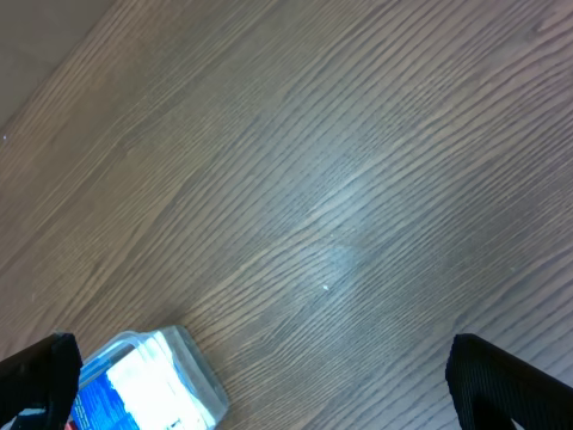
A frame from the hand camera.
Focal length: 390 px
More than 0.1m between the camera and the point at 515,299? Write 1 for yes and 0 for no. Answer: 1
If I drew a straight line from the point at 295,185 to the point at 254,302, how long would it be? Tell me briefly. Answer: roughly 0.133m
What's the camera depth reading for the point at 363,196? Tell me briefly. Answer: 0.396m or so.
